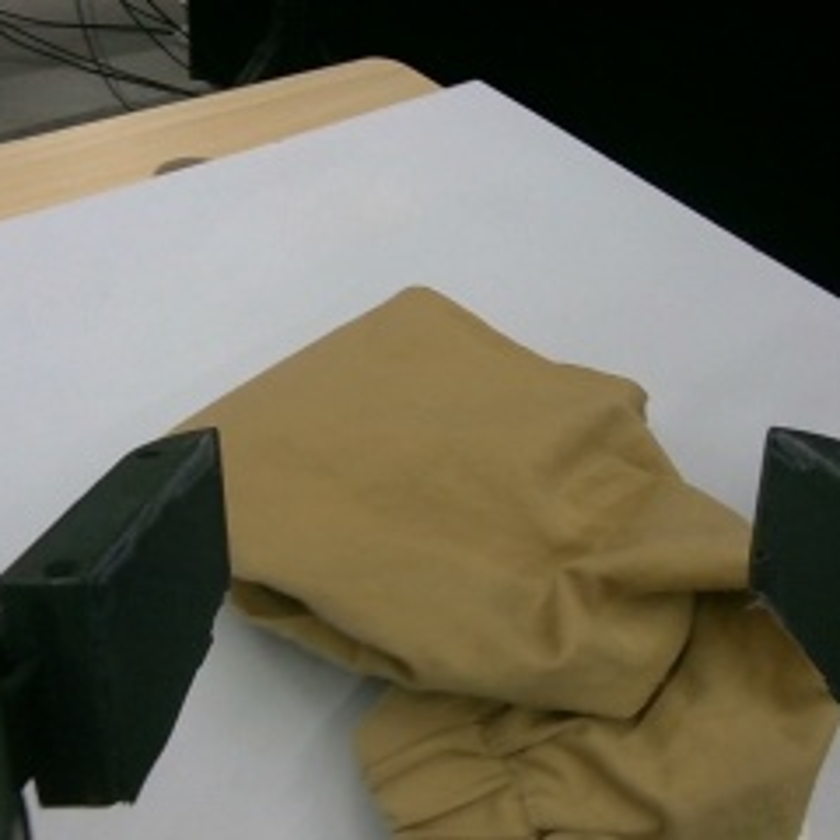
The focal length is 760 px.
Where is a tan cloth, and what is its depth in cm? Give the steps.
Pixel: (477, 544)
Endpoints: (378, 707), (689, 486)
Size in pixels = sqrt((689 - 378)^2 + (707 - 486)^2) = 382 px
True size: about 12.3 cm
Depth = focal length * true size / size in pixels = 760 * 12.3 / 382 = 24.5 cm
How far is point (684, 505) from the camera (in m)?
0.238
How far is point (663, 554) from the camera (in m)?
0.204
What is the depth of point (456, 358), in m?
0.323
